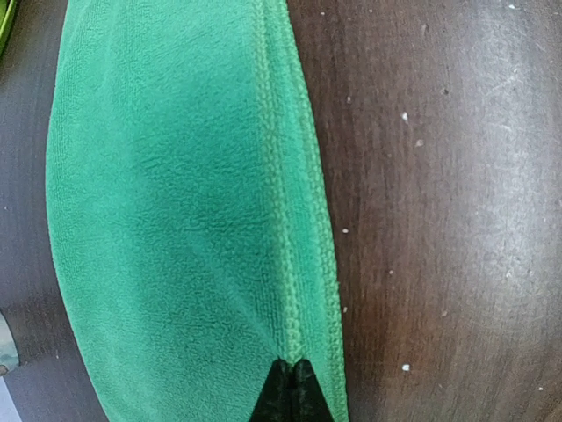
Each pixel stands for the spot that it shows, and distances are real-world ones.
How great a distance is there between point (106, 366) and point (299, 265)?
148 mm

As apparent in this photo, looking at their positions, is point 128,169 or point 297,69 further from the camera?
point 128,169

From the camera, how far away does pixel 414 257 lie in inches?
3.53

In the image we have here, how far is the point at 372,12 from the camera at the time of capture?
0.283 ft

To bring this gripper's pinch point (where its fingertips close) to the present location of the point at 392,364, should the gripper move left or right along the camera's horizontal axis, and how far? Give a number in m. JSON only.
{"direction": "right", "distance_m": 0.036}

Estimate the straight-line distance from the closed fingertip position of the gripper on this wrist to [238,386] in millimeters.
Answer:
37

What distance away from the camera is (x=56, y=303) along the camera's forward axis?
6.34 inches

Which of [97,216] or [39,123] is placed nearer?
[97,216]

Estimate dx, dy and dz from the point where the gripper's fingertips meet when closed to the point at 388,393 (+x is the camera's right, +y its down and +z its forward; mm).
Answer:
(37, 13, 2)

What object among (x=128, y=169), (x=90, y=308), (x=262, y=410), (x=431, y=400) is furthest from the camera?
(x=90, y=308)

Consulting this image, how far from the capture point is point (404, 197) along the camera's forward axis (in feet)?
0.293

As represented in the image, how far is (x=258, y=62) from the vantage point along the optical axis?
0.098 m

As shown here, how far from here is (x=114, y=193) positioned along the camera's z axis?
0.128m

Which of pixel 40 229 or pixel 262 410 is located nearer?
pixel 262 410

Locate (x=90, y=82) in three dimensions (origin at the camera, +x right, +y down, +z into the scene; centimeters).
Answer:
(-11.6, -8.0, 13.2)

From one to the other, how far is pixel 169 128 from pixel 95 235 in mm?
75

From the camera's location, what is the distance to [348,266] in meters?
0.097

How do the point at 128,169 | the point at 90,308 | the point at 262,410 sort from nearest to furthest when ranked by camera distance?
the point at 262,410 < the point at 128,169 < the point at 90,308

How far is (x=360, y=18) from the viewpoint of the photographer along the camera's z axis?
0.288ft

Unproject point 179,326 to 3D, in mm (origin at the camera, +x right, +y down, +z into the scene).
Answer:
(-49, 48, 121)

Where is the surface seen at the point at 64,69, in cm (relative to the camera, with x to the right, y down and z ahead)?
(-15.2, -10.2, 14.2)

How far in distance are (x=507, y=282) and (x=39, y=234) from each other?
268 millimetres

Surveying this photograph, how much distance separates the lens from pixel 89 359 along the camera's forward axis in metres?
0.152

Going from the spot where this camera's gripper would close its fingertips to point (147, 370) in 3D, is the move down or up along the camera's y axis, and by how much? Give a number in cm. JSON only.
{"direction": "down", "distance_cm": 2.8}

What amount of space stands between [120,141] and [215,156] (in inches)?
2.32

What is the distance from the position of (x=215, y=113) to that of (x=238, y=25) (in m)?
0.038

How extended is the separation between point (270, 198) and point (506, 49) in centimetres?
10.2
